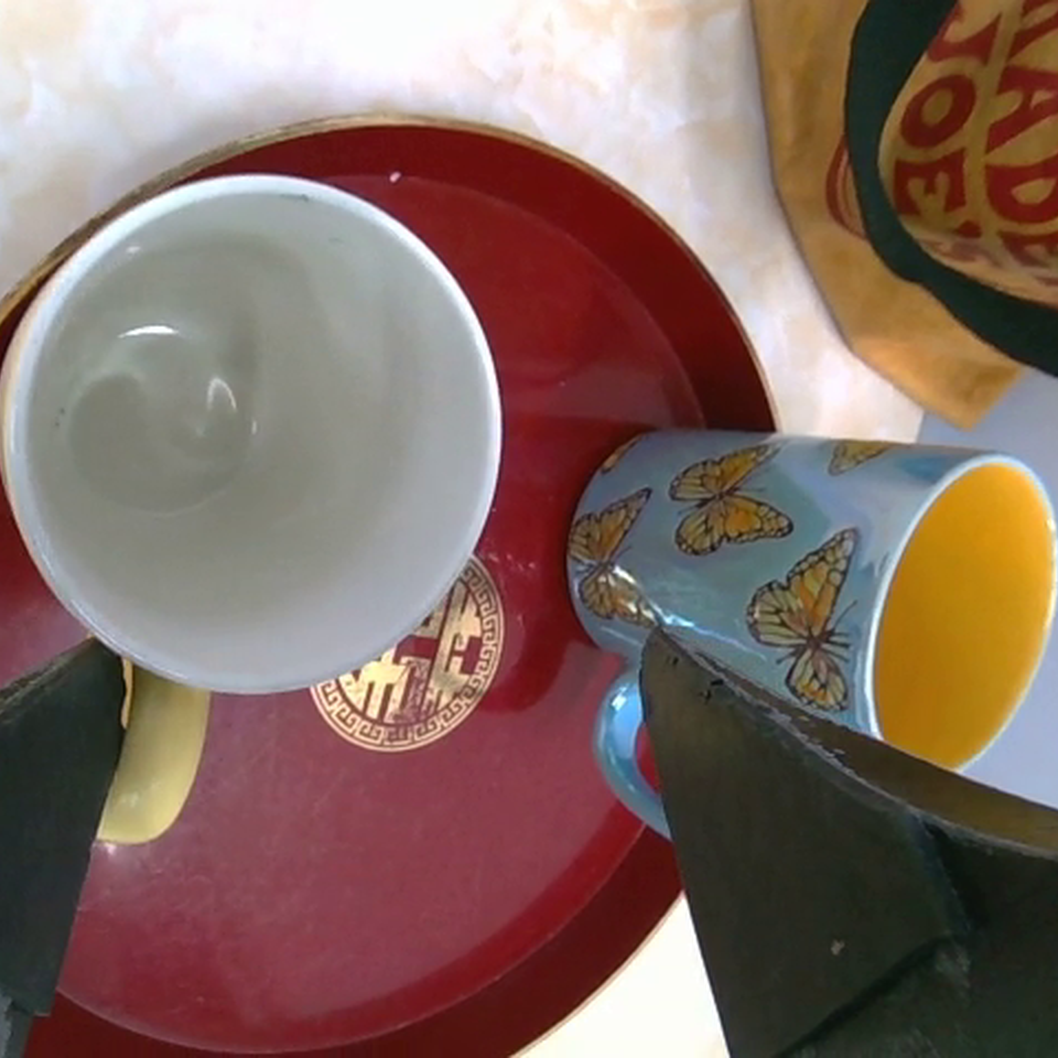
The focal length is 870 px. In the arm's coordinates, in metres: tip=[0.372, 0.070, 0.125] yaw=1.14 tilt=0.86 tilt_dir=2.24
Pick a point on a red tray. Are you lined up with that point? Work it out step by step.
Red tray: pixel (400, 869)
Spot straight below the gripper: (356, 638)
Offset right in the picture ≈ 0.062 m
Offset up in the picture ≈ -0.109 m
Picture right, in the arm's axes = (cos(yaw), sin(yaw)) = (cos(1.14), sin(1.14)) = (0.418, 0.909)
Picture up, in the arm's axes = (-sin(yaw), cos(yaw)) = (-0.909, 0.418)
Move = offset right × picture right + offset up × picture up = 0.062 × (0.418, 0.909) + (-0.109) × (-0.909, 0.418) = (0.125, 0.011) m
Goal = tip + move = (0.372, 0.070) + (0.125, 0.011) = (0.497, 0.081) m
Length of the move = √(0.125² + 0.011²) = 0.125 m
Lined up (within 0.02 m)? 0.125 ≥ 0.02, so no
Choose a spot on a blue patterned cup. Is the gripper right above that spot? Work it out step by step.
Blue patterned cup: pixel (871, 578)
Spot straight below the gripper: (356, 638)
Offset right in the picture ≈ 0.120 m
Offset up in the picture ≈ 0.005 m
Picture right, in the arm's axes = (cos(yaw), sin(yaw)) = (cos(1.14), sin(1.14)) = (0.418, 0.909)
Picture up, in the arm's axes = (-sin(yaw), cos(yaw)) = (-0.909, 0.418)
Move = offset right × picture right + offset up × picture up = 0.120 × (0.418, 0.909) + 0.005 × (-0.909, 0.418) = (0.046, 0.111) m
Goal = tip + move = (0.372, 0.070) + (0.046, 0.111) = (0.418, 0.181) m
Length of the move = √(0.046² + 0.111²) = 0.120 m
Lined up (within 0.02 m)? 0.120 ≥ 0.02, so no
